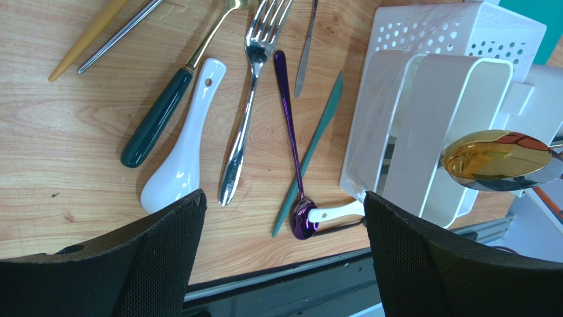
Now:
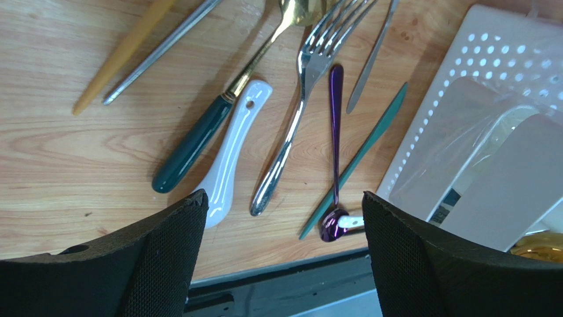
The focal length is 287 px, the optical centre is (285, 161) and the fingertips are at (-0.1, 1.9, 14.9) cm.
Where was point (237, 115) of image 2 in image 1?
[198, 91]
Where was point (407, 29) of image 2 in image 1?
[331, 24]
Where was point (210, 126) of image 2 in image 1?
[172, 97]
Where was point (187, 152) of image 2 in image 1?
[151, 126]
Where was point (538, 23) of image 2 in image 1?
[420, 6]
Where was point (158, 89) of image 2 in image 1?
[127, 63]
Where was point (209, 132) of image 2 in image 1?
[171, 103]
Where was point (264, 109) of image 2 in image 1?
[221, 89]
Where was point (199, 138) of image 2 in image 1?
[161, 109]
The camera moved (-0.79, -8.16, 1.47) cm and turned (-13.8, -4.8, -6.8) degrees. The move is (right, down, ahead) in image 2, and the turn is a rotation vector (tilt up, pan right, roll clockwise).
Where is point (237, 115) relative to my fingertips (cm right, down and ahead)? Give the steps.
Same point in image 1: (198, 91)
Lens distortion: small
Corrected for the turn = (198, 91) rotated by (13.8, 4.8, 6.8) degrees = (230, 5)
Shift in y = 5 - 115 = -110 px
Pixels from centre = 5 - 161 = -156 px
Depth = (focal length * move down - pixels from centre * move ahead) / shift = (287 * (-8.16) - (-156) * 1.47) / (-110) = (-2341.92 - (-229.32)) / (-110) = -2112.6 / (-110) = 19.2 cm
Right of the camera = (x - centre x) * depth / focal length = (237 - 285) * 19.2 / 287 = -3.2 cm
Down from the camera = (y - centre y) * depth / focal length = (115 - 161) * 19.2 / 287 = -3.1 cm
Offset = (right, down, depth) - fingertips = (-3.2, -3.1, 19.2) - (-0.1, 1.9, 14.9) = (-3.1, -5.0, 4.3) cm
Would closing now pinch that exact spot? no
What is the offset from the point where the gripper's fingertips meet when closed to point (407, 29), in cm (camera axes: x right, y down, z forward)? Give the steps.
Same point in image 1: (331, 24)
Lens distortion: small
Corrected for the turn = (331, 24) rotated by (13.8, 4.8, 6.8) degrees = (390, -69)
Shift in y = -69 - 29 = -98 px
Pixels from centre = -69 - 161 = -230 px
Depth = (focal length * move down - pixels from centre * move ahead) / shift = (287 * (-8.16) - (-230) * 1.47) / (-98) = (-2341.92 - (-338.1)) / (-98) = -2003.82 / (-98) = 20.4 cm
Right of the camera: about 8.8 cm
Down from the camera: about -9.5 cm
Offset = (right, down, depth) - fingertips = (8.8, -9.5, 20.4) - (-0.1, 1.9, 14.9) = (8.9, -11.4, 5.5) cm
Would closing now pinch that exact spot? no
